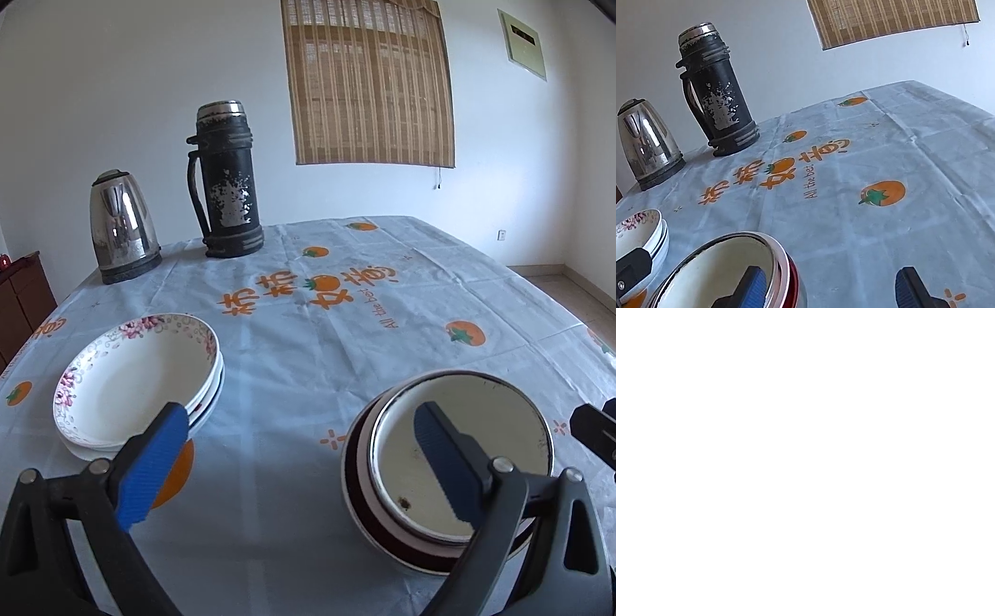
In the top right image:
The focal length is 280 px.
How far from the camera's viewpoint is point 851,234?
27.2cm

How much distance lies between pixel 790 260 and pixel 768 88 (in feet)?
6.162

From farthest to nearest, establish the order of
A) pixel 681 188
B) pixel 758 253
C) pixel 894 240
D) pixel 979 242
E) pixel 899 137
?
pixel 681 188, pixel 899 137, pixel 894 240, pixel 979 242, pixel 758 253

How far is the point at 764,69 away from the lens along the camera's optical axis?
1.901 meters

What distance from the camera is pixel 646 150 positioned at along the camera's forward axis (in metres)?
0.705

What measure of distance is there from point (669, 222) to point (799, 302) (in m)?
0.385

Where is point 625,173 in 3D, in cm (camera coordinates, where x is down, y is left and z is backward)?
(11.5, 168.2, -225.4)

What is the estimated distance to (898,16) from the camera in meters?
1.738

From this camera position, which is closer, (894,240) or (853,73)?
(894,240)

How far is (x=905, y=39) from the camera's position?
1.780m

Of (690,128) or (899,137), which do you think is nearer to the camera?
(899,137)

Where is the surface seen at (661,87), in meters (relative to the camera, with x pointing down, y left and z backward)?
(-0.544, 1.101, -1.951)

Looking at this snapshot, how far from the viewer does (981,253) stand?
188 mm

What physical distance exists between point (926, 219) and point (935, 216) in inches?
0.42

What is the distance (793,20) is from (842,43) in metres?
0.368

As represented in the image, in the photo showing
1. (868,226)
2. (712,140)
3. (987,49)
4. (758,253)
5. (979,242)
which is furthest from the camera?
(987,49)

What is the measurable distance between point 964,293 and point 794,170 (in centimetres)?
33.4

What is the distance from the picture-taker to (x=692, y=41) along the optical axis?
0.602m

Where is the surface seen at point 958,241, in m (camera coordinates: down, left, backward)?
(0.072, -0.132, -0.211)

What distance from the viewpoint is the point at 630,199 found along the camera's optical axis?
0.700 meters

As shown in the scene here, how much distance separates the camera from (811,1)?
175.3 centimetres

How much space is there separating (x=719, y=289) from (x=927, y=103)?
0.545 meters

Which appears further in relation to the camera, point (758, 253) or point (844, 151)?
point (844, 151)
